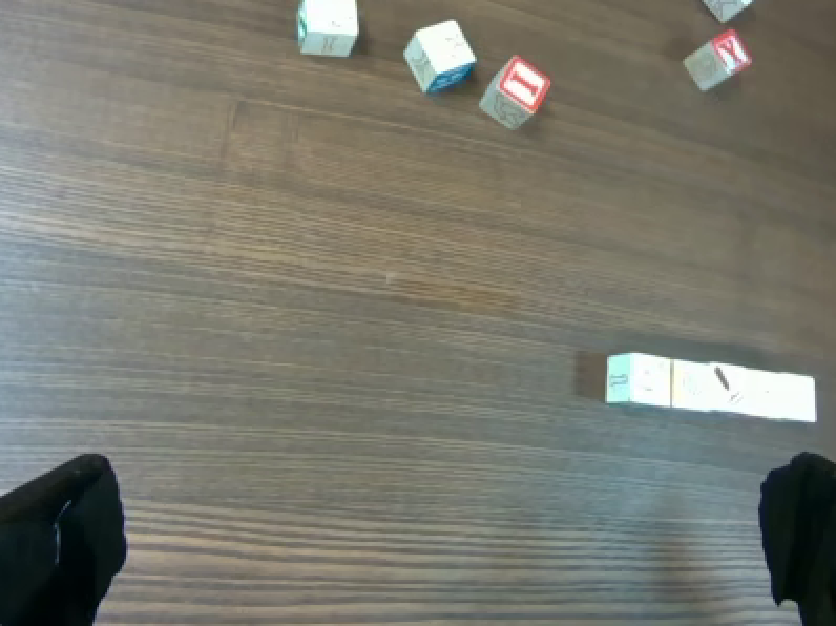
the blue-marked cube at (437, 55) width = 1.5 in.
distance between the blue-marked cube at (437, 55) and the pale block at (330, 15) = 2.7 in.
depth at the blue-marked cube at (437, 55) = 16.5 in.
